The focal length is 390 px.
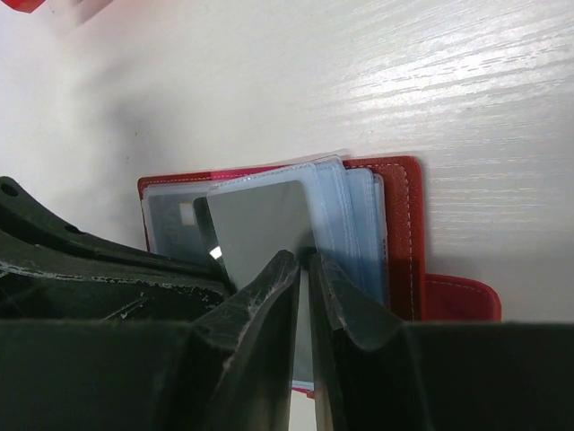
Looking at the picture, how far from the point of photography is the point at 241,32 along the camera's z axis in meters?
0.160

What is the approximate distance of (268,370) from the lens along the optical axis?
0.083 meters

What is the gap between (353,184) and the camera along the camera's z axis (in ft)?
0.451

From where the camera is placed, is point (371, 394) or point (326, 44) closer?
point (371, 394)

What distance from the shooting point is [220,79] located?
173 mm

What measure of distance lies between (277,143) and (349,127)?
0.034m

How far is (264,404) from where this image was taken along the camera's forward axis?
79mm

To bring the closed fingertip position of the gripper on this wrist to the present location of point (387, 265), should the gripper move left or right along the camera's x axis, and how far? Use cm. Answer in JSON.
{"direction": "right", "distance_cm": 2.9}

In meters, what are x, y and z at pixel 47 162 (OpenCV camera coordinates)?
(-0.177, -0.039, 0.296)

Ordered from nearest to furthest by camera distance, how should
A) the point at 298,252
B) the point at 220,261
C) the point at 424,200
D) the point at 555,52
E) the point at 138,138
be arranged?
the point at 555,52 → the point at 424,200 → the point at 298,252 → the point at 220,261 → the point at 138,138

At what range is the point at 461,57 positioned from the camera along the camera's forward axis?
0.111 meters

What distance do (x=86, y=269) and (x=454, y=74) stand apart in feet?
0.505

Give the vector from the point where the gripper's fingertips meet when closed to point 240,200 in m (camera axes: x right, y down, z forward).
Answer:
(-0.026, -0.024, 0.017)

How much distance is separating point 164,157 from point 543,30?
174mm

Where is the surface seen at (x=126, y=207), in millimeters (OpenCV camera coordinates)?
(-98, -5, 242)

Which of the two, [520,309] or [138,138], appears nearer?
[520,309]

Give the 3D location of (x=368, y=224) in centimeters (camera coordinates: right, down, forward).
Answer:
(2.9, 0.3, 13.6)

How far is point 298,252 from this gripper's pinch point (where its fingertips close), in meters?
0.007

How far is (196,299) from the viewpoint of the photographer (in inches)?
6.77

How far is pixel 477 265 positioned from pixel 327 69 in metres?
0.085

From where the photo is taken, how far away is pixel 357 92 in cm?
13.4

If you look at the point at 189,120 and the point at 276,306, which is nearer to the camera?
the point at 276,306

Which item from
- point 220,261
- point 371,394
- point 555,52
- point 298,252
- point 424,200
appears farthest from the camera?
point 220,261

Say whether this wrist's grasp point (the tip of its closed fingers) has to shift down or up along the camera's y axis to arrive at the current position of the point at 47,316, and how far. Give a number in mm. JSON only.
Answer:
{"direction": "down", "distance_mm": 23}

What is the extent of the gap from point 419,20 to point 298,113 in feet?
0.179

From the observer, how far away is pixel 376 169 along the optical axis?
13.4 cm

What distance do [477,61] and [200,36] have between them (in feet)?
0.395
